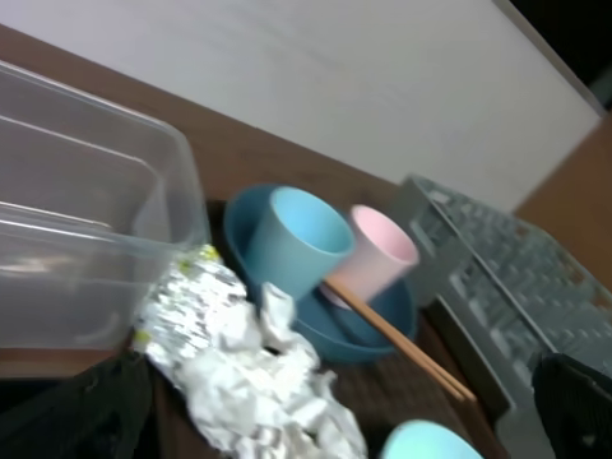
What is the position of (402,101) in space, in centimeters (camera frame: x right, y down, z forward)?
(16.9, -22.4, 71.1)

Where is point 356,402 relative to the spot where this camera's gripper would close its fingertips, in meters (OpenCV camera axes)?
(0.034, 0.105, 0.235)

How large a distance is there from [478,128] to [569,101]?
23.9 centimetres

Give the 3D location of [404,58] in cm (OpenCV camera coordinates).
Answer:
(16.0, -27.7, 65.7)

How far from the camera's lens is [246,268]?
0.308 meters

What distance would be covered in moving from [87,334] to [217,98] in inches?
17.20

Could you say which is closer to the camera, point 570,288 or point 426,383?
point 426,383

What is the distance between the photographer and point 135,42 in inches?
20.61

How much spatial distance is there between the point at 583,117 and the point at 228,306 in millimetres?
989

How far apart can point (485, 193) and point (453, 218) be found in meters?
0.402

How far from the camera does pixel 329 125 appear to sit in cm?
69.4

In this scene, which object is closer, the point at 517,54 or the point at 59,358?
the point at 59,358

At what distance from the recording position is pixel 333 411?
0.790ft

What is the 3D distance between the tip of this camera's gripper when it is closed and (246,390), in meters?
0.158

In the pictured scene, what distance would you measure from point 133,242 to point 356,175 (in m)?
0.577

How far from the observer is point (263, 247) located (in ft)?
1.047

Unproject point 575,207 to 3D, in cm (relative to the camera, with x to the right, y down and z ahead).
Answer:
(64.6, -5.3, 93.6)

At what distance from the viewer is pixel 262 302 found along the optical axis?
299 millimetres

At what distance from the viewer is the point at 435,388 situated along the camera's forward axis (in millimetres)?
399

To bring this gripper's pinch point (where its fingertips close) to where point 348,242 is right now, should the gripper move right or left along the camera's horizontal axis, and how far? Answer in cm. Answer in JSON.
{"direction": "right", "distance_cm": 2.8}

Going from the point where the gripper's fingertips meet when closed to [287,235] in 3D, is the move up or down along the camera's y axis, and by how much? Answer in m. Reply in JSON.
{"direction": "up", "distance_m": 0.030}

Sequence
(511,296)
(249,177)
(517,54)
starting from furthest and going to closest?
(517,54) > (249,177) > (511,296)

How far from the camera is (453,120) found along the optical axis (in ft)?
2.560

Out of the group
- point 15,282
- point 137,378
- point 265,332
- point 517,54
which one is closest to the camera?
point 137,378

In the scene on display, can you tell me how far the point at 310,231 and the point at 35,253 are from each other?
207mm

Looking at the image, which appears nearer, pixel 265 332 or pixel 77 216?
pixel 265 332

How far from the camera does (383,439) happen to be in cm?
31.5
